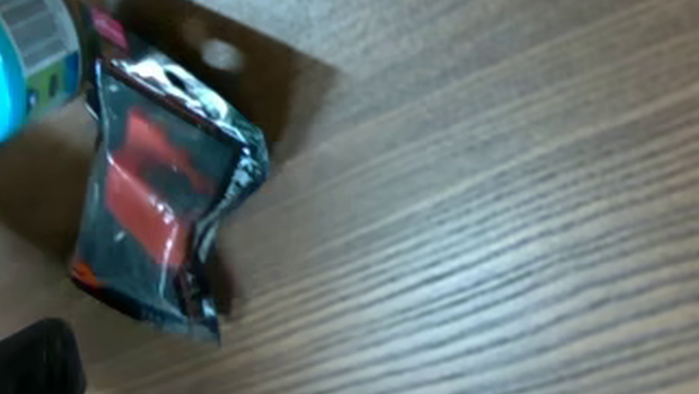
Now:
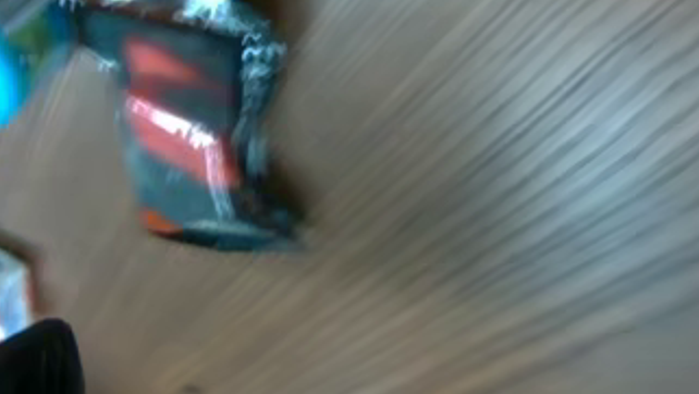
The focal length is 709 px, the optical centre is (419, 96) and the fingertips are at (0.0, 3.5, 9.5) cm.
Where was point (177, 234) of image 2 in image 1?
[99, 290]
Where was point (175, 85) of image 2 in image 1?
[161, 164]
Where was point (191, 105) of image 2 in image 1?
[170, 185]
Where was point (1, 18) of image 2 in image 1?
[26, 59]
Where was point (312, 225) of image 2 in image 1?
[233, 320]
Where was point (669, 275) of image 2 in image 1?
out of view
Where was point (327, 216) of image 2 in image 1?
[251, 317]
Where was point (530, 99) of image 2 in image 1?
[475, 275]
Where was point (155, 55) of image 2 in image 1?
[152, 133]
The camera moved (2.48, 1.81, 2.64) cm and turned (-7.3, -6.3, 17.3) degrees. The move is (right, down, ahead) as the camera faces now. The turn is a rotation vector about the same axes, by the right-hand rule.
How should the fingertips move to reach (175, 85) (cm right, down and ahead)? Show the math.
In image 1: (161, 164)
Lens distortion: small
With the camera's turn undone = (161, 164) rotated by (7.3, 6.3, -17.3) degrees = (264, 133)
Parallax in x = 264 − 175 = 89 px
Pixels from centre = 264 − 419 = -155 px
Depth = (focal length × move right − pixels from centre × move ahead) / parallax = (709 × 2.48 − (-155) × 2.64) / 89 = (1758.32 − (-409.2)) / 89 = 2167.52 / 89 = 24.4 cm
Right of the camera = (x − centre x) × depth / focal length = (175 − 419) × 24.4 / 709 = -8.4 cm
Down from the camera = (y − centre y) × depth / focal length = (85 − 96) × 24.4 / 709 = -0.4 cm
From the fingertips = (right, down, depth) − fingertips = (-8.4, -0.4, 24.4) − (0.0, 3.5, 9.5) = (-8.4, -3.9, 14.9) cm
Would closing now pinch that exact spot? no
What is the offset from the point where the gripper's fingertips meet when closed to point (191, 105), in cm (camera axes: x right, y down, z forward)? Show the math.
In image 1: (170, 185)
Lens distortion: small
With the camera's turn undone = (170, 185) rotated by (7.3, 6.3, -17.3) degrees = (279, 150)
Parallax in x = 279 − 191 = 88 px
Pixels from centre = 279 − 419 = -140 px
Depth = (focal length × move right − pixels from centre × move ahead) / parallax = (709 × 2.48 − (-140) × 2.64) / 88 = (1758.32 − (-369.6)) / 88 = 2127.92 / 88 = 24.2 cm
Right of the camera = (x − centre x) × depth / focal length = (191 − 419) × 24.2 / 709 = -7.8 cm
Down from the camera = (y − centre y) × depth / focal length = (105 − 96) × 24.2 / 709 = 0.3 cm
From the fingertips = (right, down, depth) − fingertips = (-7.8, 0.3, 24.2) − (0.0, 3.5, 9.5) = (-7.8, -3.2, 14.7) cm
Would closing now pinch that exact spot? no
